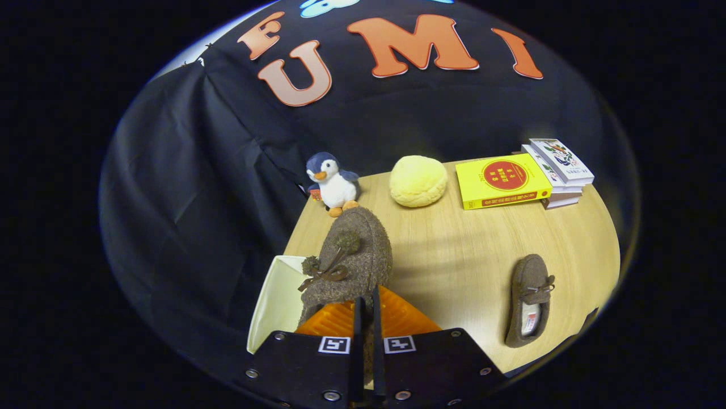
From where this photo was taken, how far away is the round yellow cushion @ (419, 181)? 45.1 cm
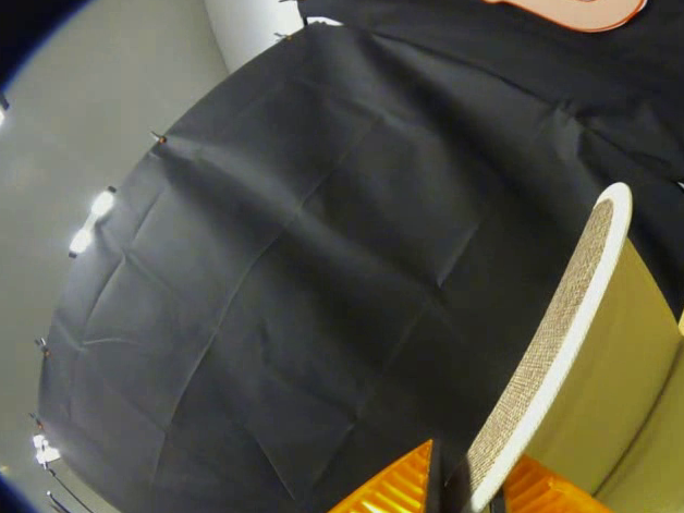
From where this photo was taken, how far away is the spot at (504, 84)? 87.8 cm
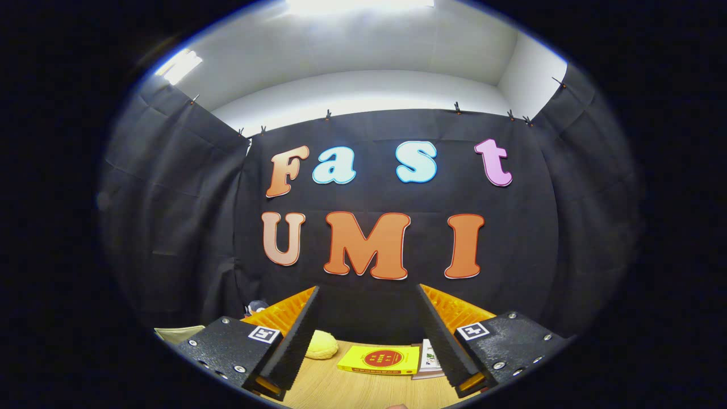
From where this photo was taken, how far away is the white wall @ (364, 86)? 168.3 cm
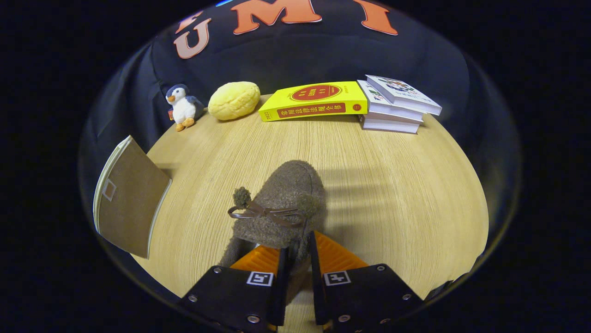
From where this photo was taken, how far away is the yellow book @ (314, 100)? 30.2 cm
